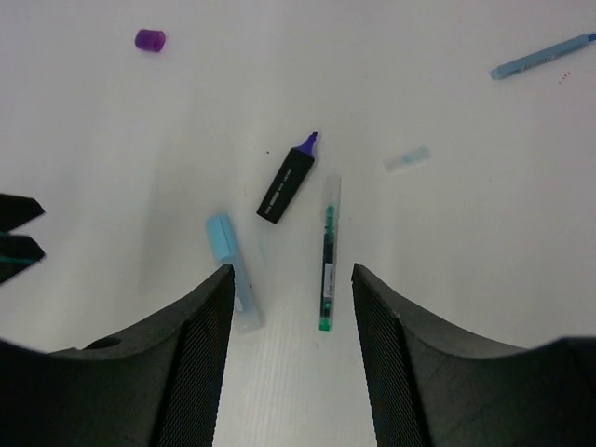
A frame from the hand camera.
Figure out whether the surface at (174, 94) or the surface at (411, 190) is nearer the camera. The surface at (411, 190)
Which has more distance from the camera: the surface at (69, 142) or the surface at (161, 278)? The surface at (69, 142)
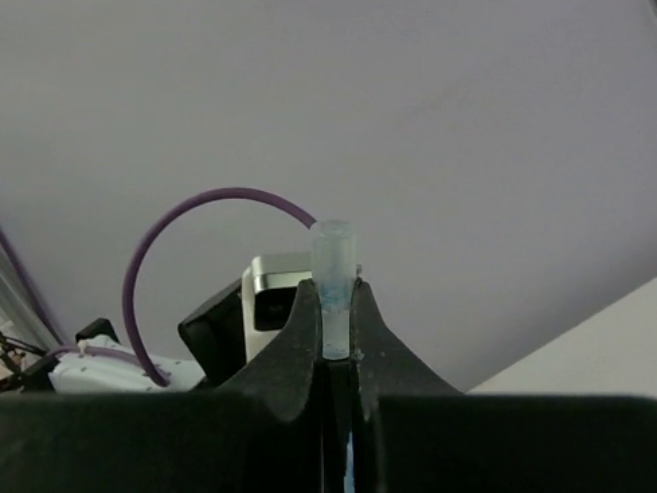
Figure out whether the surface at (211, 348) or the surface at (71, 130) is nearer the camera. The surface at (211, 348)
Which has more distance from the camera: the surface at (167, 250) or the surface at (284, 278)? The surface at (167, 250)
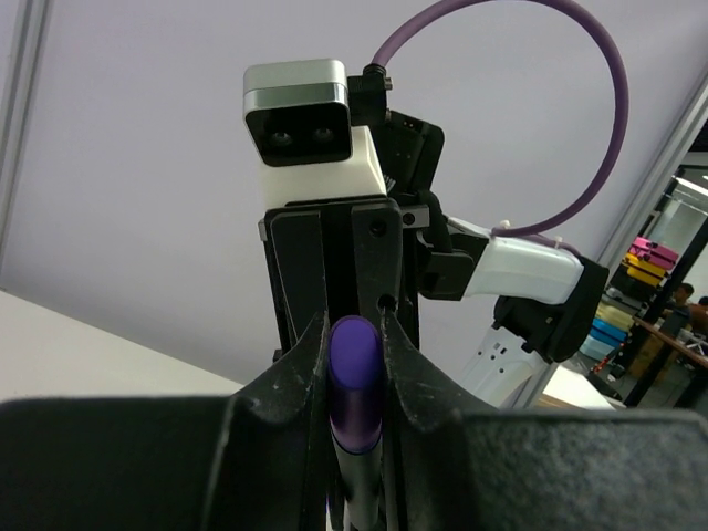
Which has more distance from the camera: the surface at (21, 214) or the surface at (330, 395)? The surface at (21, 214)
